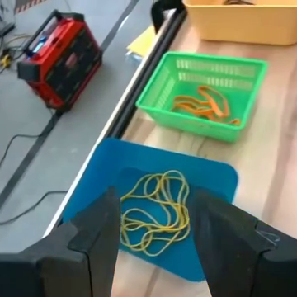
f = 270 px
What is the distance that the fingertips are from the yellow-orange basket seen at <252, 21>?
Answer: The fingertips are 15.6 in from the yellow-orange basket seen at <252, 21>.
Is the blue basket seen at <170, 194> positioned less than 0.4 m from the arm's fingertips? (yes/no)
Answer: yes
